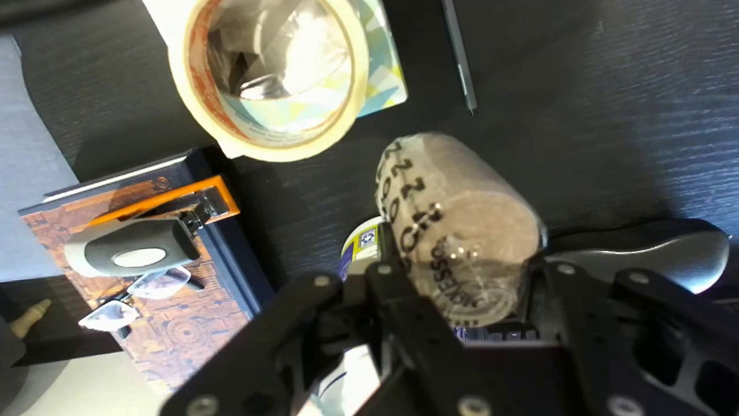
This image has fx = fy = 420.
Operator: Estimate the distance between the camera and the pen at (461, 58).
Robot: approximately 13.3 in
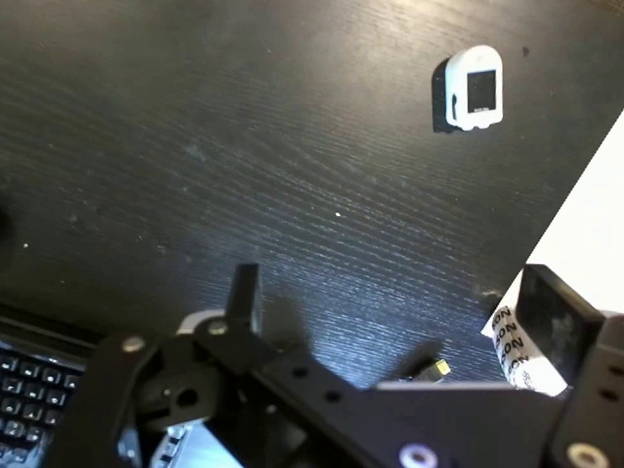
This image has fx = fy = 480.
Operator: Estimate the distance between the camera and the cylinder at (517, 344).
Robot: approximately 16.5 in
